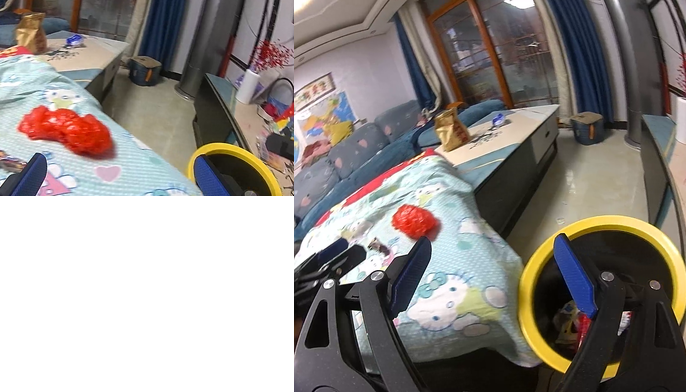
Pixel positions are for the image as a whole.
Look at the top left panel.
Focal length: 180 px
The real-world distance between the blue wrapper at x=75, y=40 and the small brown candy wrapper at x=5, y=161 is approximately 117 centimetres.
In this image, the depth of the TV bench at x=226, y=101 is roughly 88 centimetres.
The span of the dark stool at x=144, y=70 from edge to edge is 33 centimetres.
